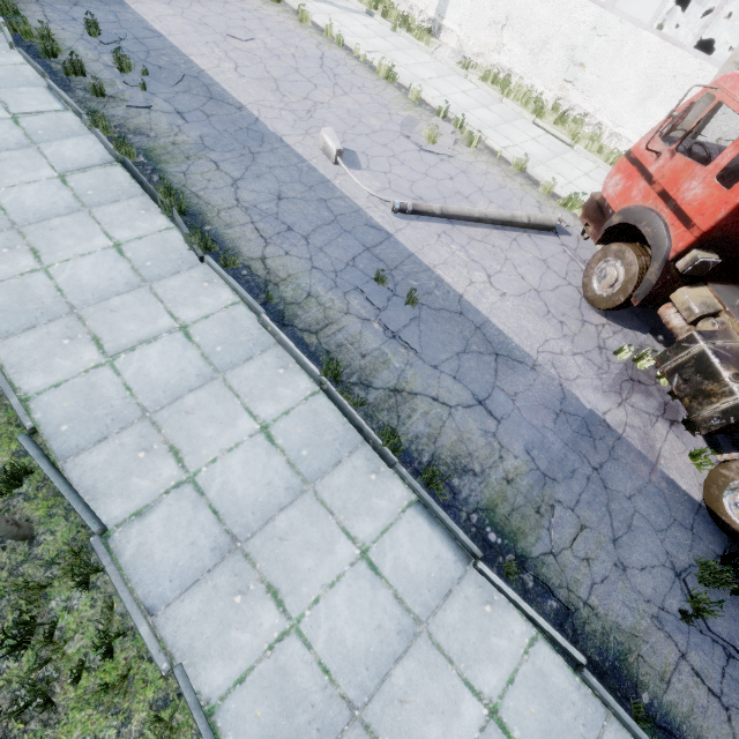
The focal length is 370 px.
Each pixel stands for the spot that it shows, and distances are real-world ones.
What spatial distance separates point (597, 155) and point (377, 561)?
1407 centimetres

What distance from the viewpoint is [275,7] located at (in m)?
12.8

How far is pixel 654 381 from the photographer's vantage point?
697 cm

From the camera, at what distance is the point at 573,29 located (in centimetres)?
1177

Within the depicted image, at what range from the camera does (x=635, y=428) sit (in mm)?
6262

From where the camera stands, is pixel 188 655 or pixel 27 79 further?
pixel 27 79

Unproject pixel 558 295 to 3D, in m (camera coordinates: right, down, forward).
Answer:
(3.95, -1.56, 7.73)

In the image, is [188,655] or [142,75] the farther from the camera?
[142,75]

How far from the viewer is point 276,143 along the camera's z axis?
8.44m

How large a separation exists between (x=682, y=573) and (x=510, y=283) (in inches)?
213

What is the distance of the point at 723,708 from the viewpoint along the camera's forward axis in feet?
14.1

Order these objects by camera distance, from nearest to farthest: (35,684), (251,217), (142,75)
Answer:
(35,684) < (251,217) < (142,75)

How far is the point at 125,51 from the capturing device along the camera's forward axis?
30.0 ft

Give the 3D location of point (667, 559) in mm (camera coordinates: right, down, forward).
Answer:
(4153, 2643, 5141)

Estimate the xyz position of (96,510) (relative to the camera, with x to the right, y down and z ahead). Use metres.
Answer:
(-2.96, 1.54, 4.01)

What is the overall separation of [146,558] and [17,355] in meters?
3.15

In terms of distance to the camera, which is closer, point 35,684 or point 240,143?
point 35,684

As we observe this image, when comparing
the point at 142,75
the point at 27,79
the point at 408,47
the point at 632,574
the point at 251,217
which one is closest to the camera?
the point at 632,574

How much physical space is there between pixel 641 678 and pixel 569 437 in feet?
9.75

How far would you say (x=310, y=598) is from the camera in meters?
4.01

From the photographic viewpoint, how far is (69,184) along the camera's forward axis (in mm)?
6434

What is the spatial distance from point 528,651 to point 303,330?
199 inches

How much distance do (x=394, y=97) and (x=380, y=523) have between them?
11950 millimetres
